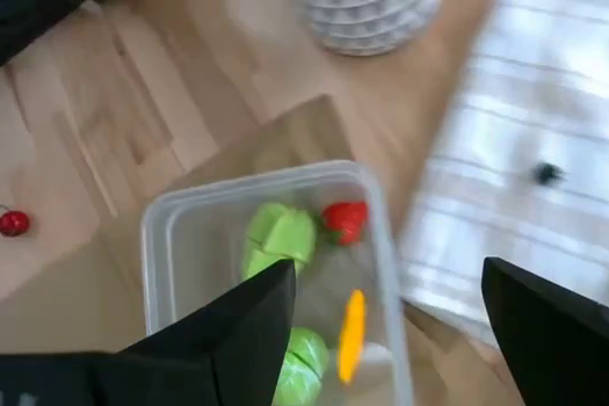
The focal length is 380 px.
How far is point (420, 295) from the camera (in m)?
0.256
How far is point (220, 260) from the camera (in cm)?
31.5
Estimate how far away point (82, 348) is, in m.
0.331
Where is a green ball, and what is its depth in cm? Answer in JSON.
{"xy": [307, 355], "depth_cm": 24.9}
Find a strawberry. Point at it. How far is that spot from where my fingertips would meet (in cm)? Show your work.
Where the fingertips would meet: at (394, 274), depth ≈ 10.9 cm
Strawberry: at (346, 214), depth ≈ 26.5 cm
Ahead = object depth - fingertip depth = 26.5 - 10.9 = 15.6 cm
Right of the fingertips ≈ -1.9 cm
Down from the fingertips ≈ -1.6 cm
Distance = √(ahead² + right² + down²) = √(15.6² + (-1.9)² + (-1.6)²) = 15.8 cm
